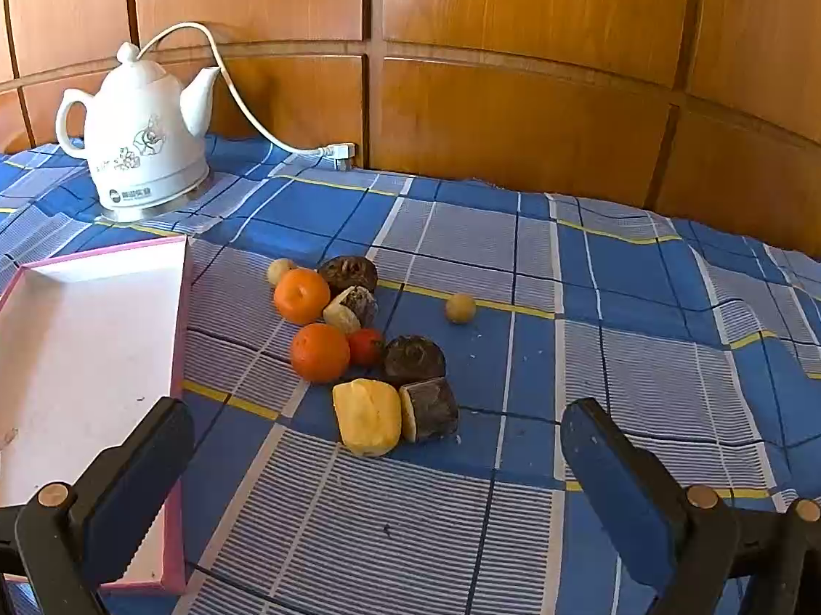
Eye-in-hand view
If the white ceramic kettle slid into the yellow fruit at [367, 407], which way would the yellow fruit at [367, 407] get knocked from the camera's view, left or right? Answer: right
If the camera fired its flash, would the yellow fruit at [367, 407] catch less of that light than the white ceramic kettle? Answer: no
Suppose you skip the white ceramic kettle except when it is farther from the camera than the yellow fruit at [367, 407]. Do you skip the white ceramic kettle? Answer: no
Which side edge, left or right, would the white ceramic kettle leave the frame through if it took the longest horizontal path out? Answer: right
